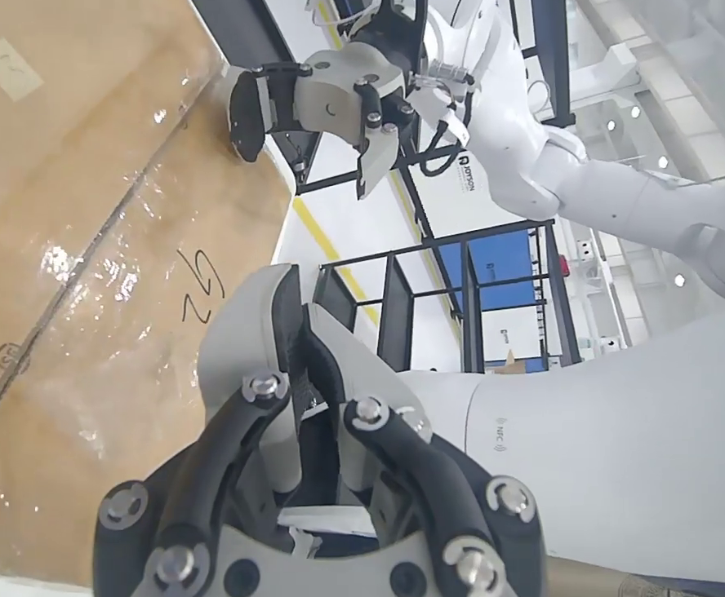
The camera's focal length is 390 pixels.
<question>What's the straight distance from point column 319, row 271 over to point column 724, row 382?
1) 346 cm
2) 180 cm</question>
<answer>2</answer>
<question>Verify: point column 94, row 234 has smaller depth from the camera than point column 176, row 493.
1) Yes
2) No</question>
<answer>2</answer>
<question>Which of these is closer to the viewer: point column 415, row 569 or point column 724, row 382?
1) point column 724, row 382
2) point column 415, row 569</question>
<answer>2</answer>
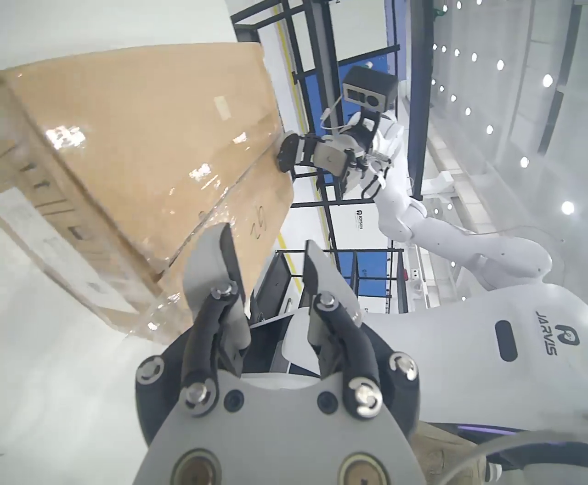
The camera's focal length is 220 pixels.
<question>What's the straight distance from point column 113, row 73 over to point column 129, row 51?
1) 1 cm
2) 2 cm</question>
<answer>2</answer>
<question>Verify: point column 250, row 101 has smaller depth from the camera than point column 113, row 73.
1) No
2) Yes</question>
<answer>1</answer>
<question>Which of these is closer to the viewer: point column 253, row 312 or point column 167, row 181?
1) point column 167, row 181
2) point column 253, row 312</question>
<answer>1</answer>
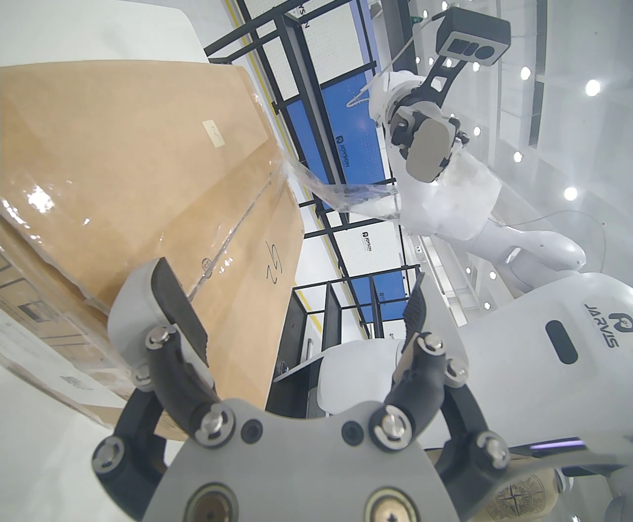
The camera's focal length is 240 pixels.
<question>What's the straight distance from point column 536, row 204 over to point column 77, row 224?
1) 820 cm
2) 483 cm</question>
<answer>2</answer>
<question>Verify: point column 171, row 218 has smaller depth from the camera than point column 189, row 387.
1) No
2) Yes</question>
<answer>1</answer>
<question>Which of these is closer to the viewer: point column 536, row 204 or point column 229, row 343?
1) point column 229, row 343
2) point column 536, row 204</question>
<answer>1</answer>
